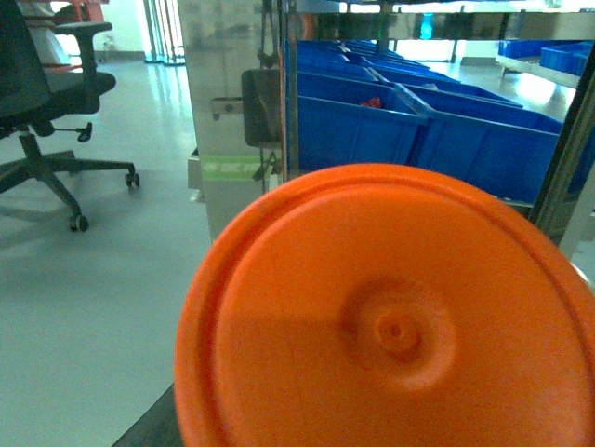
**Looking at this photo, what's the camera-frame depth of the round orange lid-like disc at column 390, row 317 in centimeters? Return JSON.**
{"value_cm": 7.9}

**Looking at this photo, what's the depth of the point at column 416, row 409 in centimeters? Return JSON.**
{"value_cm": 7.1}

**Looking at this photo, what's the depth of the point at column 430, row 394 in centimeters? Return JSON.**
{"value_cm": 7.3}

